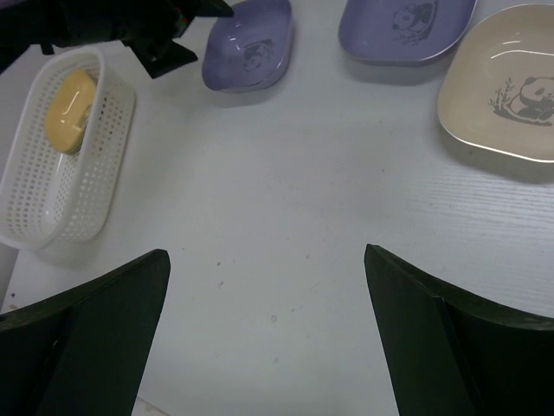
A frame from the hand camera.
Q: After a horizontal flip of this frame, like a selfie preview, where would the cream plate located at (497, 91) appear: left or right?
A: Left
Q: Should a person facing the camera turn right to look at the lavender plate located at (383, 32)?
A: No
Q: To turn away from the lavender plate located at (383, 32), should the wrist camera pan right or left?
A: Left
